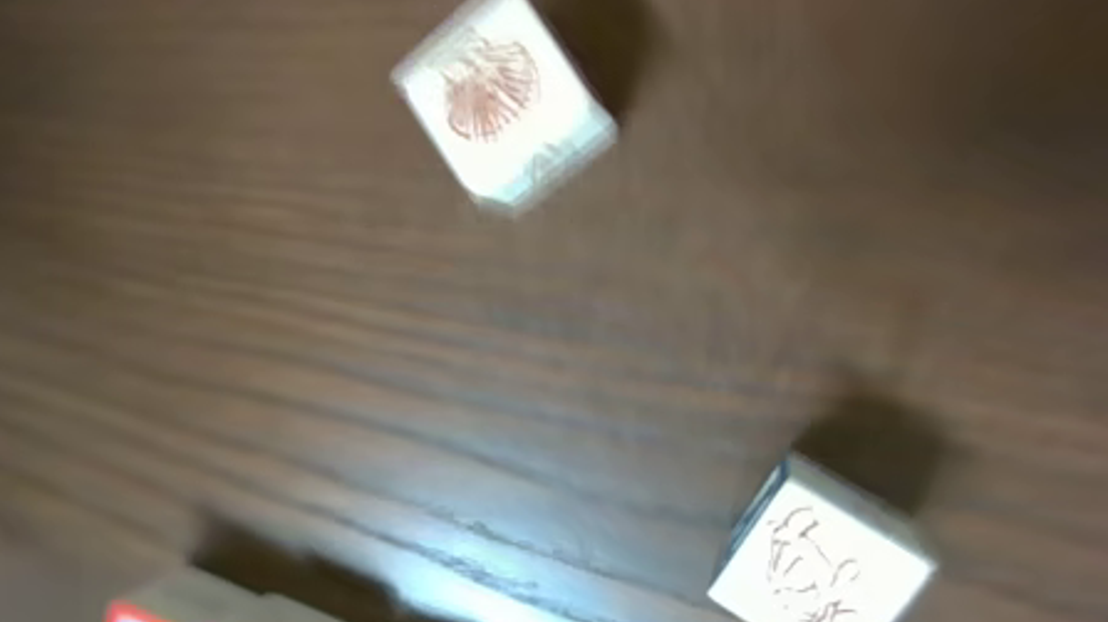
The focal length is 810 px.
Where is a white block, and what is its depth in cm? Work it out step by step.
Pixel: (519, 125)
Edges: (437, 145), (565, 55)
Size in pixels = sqrt((565 - 437)**2 + (145 - 55)**2) = 156 px
True size ~ 3.0 cm
Distance = focal length * true size / size in pixels = 810 * 3.0 / 156 = 15.6 cm
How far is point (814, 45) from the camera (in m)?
0.165
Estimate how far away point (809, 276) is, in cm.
17.2
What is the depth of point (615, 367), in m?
0.189
